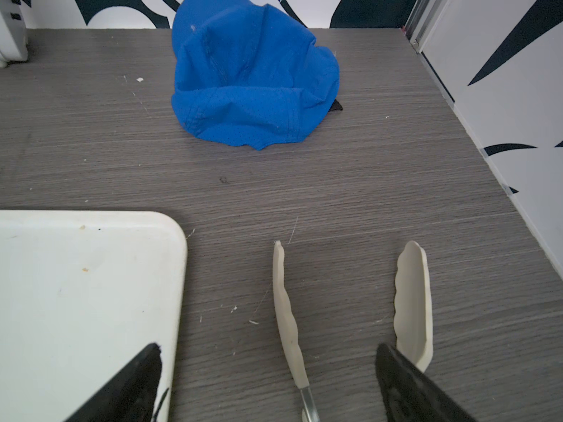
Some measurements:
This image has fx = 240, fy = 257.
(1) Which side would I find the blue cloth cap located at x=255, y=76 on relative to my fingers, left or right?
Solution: left
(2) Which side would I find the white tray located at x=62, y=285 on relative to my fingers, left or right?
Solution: left
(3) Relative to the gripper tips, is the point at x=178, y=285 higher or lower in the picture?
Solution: higher
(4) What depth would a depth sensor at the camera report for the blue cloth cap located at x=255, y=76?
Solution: roughly 0.300 m
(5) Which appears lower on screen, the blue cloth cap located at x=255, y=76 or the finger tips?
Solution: the finger tips
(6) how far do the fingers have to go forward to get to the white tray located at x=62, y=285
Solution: roughly 0.084 m
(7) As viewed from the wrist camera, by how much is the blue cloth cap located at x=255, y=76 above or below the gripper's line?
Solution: up 0.099 m
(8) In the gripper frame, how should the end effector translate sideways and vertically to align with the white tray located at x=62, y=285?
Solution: left 0.158 m; down 0.040 m
